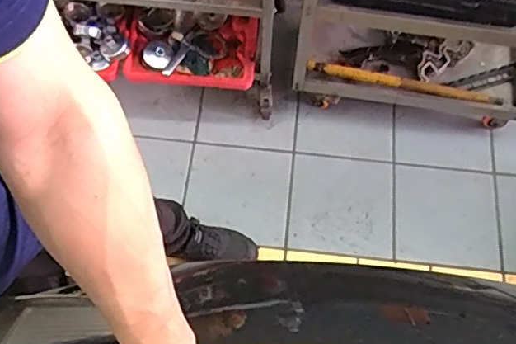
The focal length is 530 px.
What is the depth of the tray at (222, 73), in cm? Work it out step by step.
Endpoints: (128, 40), (257, 51)
True size: about 36.8 cm
Size in the image = sqrt((257 - 128)^2 + (51 - 40)^2) = 129 px
Depth = focal length * true size / size in the image = 530 * 36.8 / 129 = 151.2 cm
